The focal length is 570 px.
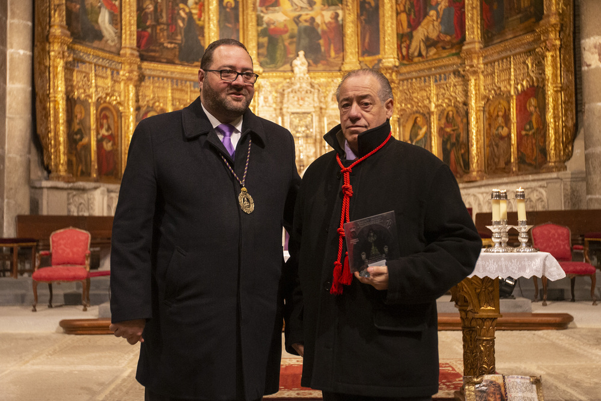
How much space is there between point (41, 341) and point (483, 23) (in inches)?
428

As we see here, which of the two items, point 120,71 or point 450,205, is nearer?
point 450,205

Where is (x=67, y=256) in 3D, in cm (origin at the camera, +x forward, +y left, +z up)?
(795, 326, -78)

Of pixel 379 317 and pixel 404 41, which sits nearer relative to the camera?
pixel 379 317

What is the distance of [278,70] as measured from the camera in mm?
14297

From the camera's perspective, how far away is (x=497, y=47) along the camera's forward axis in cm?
1202

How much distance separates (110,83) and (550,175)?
370 inches

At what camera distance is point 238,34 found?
46.9 feet

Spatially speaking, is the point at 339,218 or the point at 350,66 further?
the point at 350,66

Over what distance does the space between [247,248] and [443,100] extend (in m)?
12.0

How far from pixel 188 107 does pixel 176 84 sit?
474 inches

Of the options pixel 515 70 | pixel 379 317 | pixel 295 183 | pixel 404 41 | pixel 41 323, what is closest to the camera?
pixel 379 317

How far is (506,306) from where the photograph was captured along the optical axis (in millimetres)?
6785

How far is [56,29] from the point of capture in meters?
11.2

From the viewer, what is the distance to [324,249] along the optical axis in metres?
1.94

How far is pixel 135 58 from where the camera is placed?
1297cm

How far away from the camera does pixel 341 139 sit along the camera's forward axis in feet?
6.66

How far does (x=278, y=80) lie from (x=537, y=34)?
6.01 m

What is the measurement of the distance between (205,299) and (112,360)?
3583 mm

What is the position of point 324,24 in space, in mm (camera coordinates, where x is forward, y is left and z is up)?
(14359, -599, 4442)

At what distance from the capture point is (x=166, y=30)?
13.7m

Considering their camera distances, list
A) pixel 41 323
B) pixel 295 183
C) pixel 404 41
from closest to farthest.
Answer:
1. pixel 295 183
2. pixel 41 323
3. pixel 404 41

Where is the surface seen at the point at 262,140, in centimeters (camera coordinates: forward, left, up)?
(221, 15, 23)
